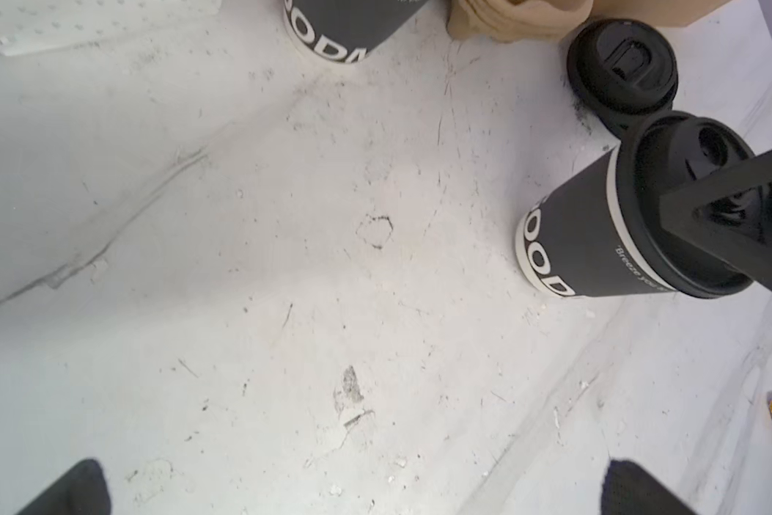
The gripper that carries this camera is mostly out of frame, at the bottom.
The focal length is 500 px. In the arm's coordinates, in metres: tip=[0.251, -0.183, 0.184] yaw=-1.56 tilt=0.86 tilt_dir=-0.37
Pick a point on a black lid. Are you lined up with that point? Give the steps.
Black lid: at (621, 64)
Spot straight below the gripper: (219, 427)
Error right in the image ≈ 0.287 m
Error up in the image ≈ 0.242 m
Image right, in the arm's axes = (cos(yaw), sin(yaw)) = (cos(-1.56), sin(-1.56)) = (0.011, -1.000)
Image up, in the arm's axes = (-sin(yaw), cos(yaw)) = (1.000, 0.011)
Move = error right * image right + error up * image up = 0.287 * (0.011, -1.000) + 0.242 * (1.000, 0.011) = (0.245, -0.284) m
Goal = tip + move = (0.251, -0.183) + (0.245, -0.284) = (0.496, -0.467) m
Distance to move = sqrt(0.245^2 + (-0.284)^2) = 0.375 m
Lined up (within 0.02 m)? 0.375 >= 0.02, so no
